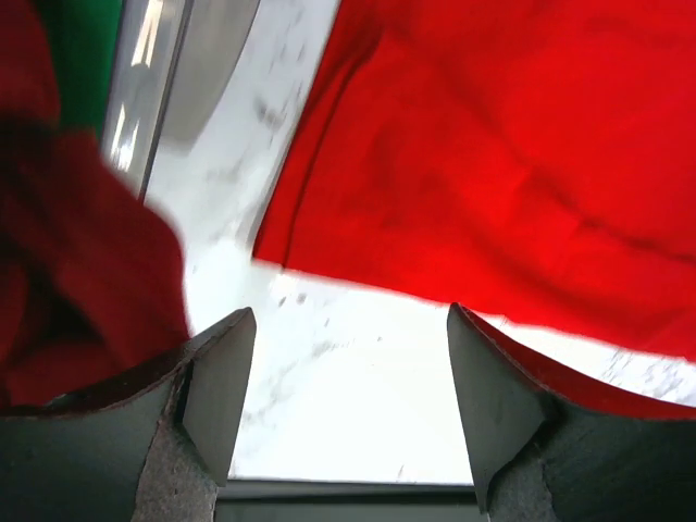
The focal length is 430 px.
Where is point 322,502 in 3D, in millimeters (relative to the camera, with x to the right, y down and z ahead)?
(-30, 225, 397)

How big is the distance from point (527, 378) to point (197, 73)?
0.596ft

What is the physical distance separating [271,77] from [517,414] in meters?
0.176

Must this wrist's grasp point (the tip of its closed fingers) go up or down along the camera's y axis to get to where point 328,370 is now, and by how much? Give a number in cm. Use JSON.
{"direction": "down", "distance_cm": 5.9}

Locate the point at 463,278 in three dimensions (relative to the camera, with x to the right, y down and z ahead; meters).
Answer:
(0.074, 0.011, 0.289)

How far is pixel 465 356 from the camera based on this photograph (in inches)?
4.90

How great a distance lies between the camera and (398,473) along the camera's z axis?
40.3cm

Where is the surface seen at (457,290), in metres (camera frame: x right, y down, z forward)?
(0.071, 0.019, 0.293)

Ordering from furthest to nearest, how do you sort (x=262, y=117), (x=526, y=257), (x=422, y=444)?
1. (x=422, y=444)
2. (x=526, y=257)
3. (x=262, y=117)

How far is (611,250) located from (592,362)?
128 millimetres

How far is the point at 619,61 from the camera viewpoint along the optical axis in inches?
9.11

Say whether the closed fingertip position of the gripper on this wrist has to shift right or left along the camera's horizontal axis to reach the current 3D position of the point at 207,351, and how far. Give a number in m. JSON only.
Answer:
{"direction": "left", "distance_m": 0.033}

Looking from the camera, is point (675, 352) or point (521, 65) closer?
point (521, 65)

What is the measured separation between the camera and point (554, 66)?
0.224 m

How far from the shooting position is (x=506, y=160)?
0.812 feet

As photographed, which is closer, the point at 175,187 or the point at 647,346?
the point at 175,187

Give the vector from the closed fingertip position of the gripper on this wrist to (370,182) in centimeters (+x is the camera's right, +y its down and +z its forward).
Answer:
(1.0, -6.3, 8.4)

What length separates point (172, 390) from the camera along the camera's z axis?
0.269ft

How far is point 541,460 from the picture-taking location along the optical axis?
0.246ft

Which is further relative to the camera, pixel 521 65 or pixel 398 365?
pixel 398 365

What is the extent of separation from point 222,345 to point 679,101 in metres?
0.298

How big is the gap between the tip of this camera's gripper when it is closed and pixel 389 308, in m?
0.143

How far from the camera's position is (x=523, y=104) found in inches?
9.13

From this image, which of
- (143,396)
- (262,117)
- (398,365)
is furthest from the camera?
(398,365)

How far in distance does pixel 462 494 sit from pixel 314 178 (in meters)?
0.404

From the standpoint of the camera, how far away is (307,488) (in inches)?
14.99

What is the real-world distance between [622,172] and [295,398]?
0.893 feet
